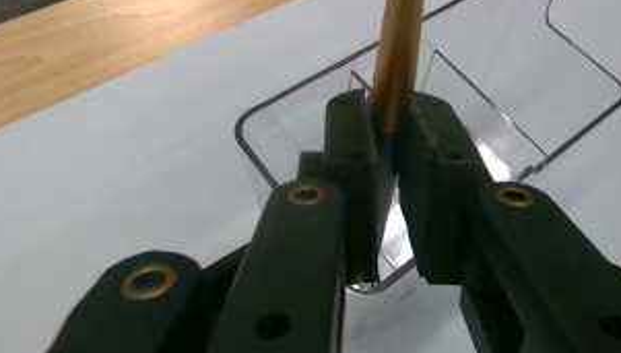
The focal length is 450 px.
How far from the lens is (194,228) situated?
0.726ft

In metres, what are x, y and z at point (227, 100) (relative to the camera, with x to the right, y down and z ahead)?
(-0.045, -0.043, 0.256)

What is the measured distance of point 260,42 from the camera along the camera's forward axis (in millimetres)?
276

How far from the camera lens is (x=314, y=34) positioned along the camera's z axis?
278 mm

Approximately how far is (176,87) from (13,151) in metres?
0.085

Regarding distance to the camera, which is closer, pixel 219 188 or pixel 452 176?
pixel 452 176

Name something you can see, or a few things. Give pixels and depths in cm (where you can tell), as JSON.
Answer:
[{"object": "clear organizer", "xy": [582, 79]}, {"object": "unmarked gold pen", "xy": [399, 38], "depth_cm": 9.3}]

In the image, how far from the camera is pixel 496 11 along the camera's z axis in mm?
165

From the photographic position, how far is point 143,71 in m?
0.266

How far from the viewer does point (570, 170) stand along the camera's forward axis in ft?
0.759

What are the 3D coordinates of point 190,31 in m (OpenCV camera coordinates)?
(-0.078, -0.096, 0.307)

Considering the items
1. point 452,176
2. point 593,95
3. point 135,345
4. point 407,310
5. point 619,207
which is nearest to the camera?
point 135,345

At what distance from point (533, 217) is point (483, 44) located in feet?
0.424

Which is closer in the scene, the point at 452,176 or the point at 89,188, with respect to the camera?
the point at 452,176

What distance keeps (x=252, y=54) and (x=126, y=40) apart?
0.092 meters

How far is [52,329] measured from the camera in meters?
0.202

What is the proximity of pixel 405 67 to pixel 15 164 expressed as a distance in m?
0.220

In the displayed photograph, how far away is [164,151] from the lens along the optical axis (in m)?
0.241
